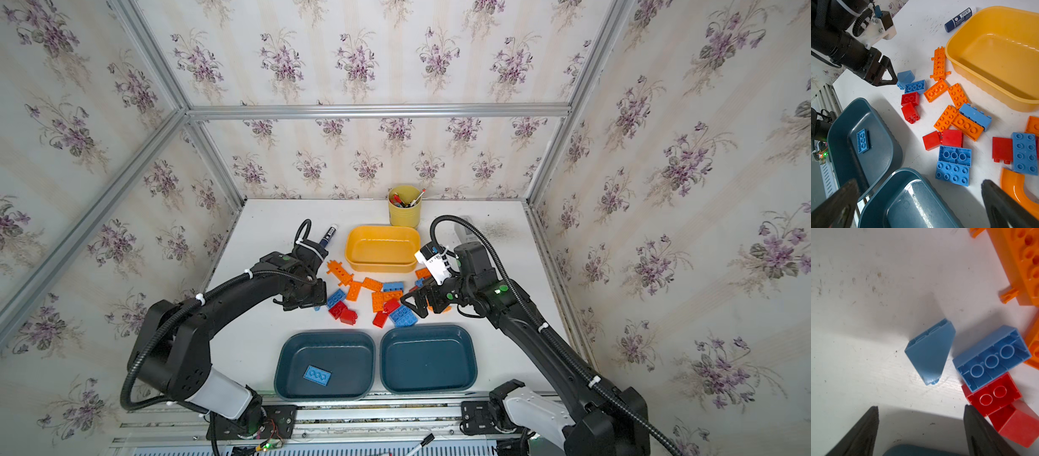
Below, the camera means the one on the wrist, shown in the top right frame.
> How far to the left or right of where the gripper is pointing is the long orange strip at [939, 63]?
Right by 6.5 centimetres
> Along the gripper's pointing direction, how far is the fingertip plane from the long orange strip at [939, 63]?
33.0 centimetres
